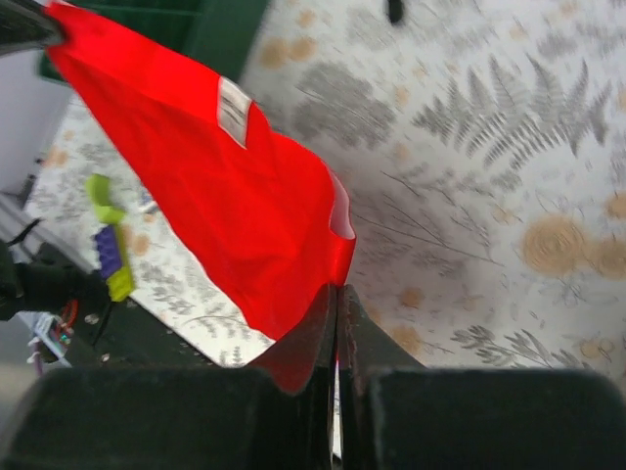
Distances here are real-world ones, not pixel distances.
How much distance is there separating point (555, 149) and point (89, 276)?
567 mm

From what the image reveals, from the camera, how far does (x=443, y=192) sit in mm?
359

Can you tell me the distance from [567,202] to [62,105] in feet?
2.715

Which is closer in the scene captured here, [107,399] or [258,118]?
[107,399]

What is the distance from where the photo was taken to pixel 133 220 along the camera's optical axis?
1.858ft

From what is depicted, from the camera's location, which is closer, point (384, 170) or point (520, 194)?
point (520, 194)

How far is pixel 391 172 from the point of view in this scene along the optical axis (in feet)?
1.275

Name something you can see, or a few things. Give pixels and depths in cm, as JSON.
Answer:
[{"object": "red cloth", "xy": [215, 186], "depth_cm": 28.8}]

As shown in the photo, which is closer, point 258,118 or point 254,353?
point 258,118

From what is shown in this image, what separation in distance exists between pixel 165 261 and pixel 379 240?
0.276 metres

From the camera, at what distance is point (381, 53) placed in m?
0.418

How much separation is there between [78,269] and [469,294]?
51.8 centimetres

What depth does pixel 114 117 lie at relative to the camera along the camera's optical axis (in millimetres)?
299

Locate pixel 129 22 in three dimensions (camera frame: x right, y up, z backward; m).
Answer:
(-0.230, 0.268, -0.547)

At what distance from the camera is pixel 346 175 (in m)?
0.413

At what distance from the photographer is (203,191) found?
0.968 ft

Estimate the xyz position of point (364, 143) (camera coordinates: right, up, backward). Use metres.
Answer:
(0.050, 0.089, -0.409)

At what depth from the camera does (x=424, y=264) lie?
0.357m
